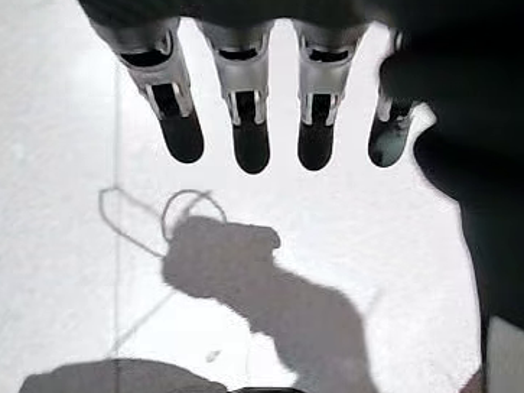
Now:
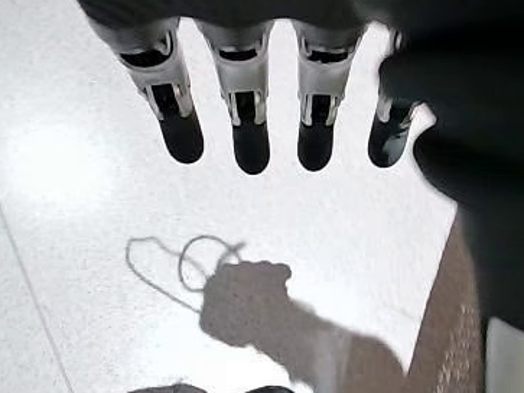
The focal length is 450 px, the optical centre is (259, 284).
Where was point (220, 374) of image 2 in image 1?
[256, 361]
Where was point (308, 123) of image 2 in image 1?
on the gripper
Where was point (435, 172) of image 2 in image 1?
on the gripper
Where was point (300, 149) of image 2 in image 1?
on the gripper
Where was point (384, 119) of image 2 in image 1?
on the gripper
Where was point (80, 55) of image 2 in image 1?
hidden
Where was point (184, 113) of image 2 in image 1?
on the gripper
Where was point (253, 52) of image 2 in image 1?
on the gripper
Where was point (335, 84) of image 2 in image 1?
on the gripper
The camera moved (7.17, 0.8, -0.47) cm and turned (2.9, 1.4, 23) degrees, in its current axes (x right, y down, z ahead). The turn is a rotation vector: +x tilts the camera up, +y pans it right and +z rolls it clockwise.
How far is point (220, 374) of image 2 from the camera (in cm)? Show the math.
Match in image 1: (256, 361)
Lens distortion: small
Corrected for the turn = (256, 361) rotated by (-2.9, -1.4, -23) degrees = (280, 381)
Shift in x = 280 - 220 = 60 px
Pixels from centre = 280 - 259 = 21 px
Depth = (focal length × move right - pixels from centre × move ahead) / shift = (450 × 7.17 - 21 × (-0.47)) / 60 = (3226.5 - (-9.87)) / 60 = 3236.37 / 60 = 53.9 cm
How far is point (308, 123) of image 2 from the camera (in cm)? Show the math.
Match in image 1: it moves with the camera, so can't triangulate
Depth by eye ≈ 17.6 cm
